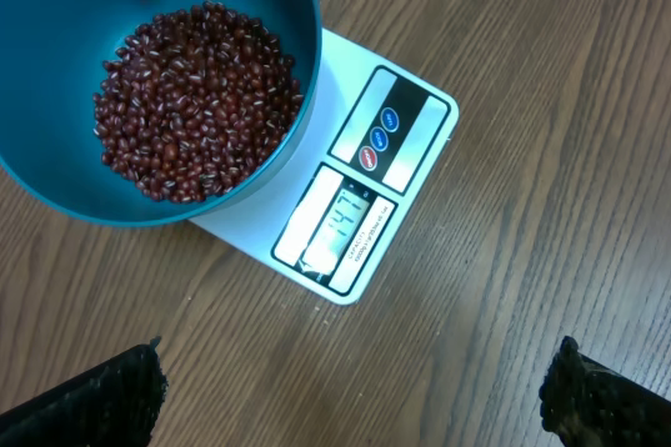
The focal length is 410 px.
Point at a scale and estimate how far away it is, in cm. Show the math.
Pixel: (336, 65)
Edges: (271, 267), (388, 60)
Size in the image = √((388 − 271)² + (267 − 60)²) = 238 px
Physical size ≈ 15.2 cm
Distance = focal length × physical size / size in the image = 410 × 15.2 / 238 = 26.2 cm
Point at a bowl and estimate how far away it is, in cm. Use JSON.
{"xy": [29, 162], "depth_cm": 18.8}
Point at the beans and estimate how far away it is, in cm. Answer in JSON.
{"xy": [191, 100], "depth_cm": 22.4}
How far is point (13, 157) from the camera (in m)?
0.182
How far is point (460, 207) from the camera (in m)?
0.267
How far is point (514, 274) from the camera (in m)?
0.260
